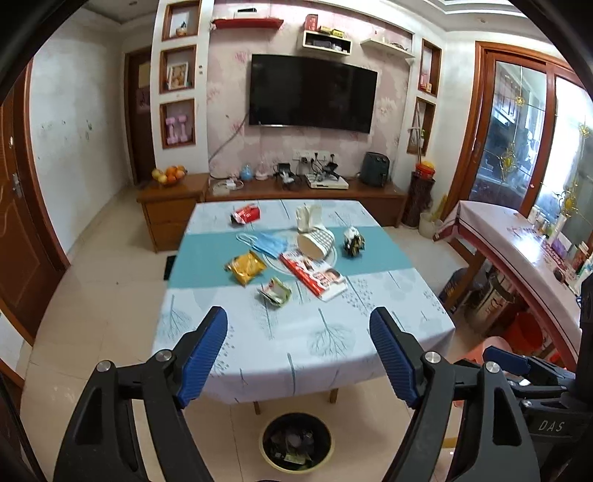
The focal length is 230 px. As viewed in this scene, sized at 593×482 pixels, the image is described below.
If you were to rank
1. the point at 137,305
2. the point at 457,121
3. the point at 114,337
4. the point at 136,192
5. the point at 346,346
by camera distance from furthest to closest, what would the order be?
1. the point at 136,192
2. the point at 457,121
3. the point at 137,305
4. the point at 114,337
5. the point at 346,346

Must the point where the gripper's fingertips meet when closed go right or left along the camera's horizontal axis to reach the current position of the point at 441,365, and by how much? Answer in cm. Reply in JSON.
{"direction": "right", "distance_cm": 5.6}

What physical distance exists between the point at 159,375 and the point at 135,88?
139.48 inches

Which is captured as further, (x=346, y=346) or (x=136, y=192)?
(x=136, y=192)

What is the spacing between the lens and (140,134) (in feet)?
7.500

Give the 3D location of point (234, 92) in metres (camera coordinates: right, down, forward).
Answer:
(-0.474, -1.228, 1.411)

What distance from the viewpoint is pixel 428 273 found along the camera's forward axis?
1.600 metres

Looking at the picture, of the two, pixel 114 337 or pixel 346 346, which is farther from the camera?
pixel 114 337

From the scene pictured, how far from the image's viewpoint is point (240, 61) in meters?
1.261

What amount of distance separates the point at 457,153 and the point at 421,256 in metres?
1.079

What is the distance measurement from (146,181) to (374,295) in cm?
338.5

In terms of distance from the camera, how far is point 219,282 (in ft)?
1.636

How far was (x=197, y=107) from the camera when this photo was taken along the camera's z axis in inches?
52.53

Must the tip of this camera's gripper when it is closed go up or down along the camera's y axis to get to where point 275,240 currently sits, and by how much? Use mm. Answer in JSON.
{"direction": "up", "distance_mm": 63}

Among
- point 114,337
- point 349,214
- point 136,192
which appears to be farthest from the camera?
point 136,192

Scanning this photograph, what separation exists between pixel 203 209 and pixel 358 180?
1658 mm

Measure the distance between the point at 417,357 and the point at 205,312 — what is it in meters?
0.431

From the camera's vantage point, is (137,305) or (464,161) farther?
(464,161)

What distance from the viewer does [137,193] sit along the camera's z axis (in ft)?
7.709

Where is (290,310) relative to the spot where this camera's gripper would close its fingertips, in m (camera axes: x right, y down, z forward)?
(-0.012, 0.087, 0.321)

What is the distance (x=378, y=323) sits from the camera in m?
0.102

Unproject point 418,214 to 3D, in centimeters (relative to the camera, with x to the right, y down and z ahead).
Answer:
(124.1, -36.5, 206.6)

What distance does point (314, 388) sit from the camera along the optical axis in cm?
42.5

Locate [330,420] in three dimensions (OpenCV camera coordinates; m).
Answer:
(0.146, 0.709, 0.757)

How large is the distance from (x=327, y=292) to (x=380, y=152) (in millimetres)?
2001

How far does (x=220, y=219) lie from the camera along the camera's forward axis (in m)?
0.715

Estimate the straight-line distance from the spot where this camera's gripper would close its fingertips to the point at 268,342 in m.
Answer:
0.294
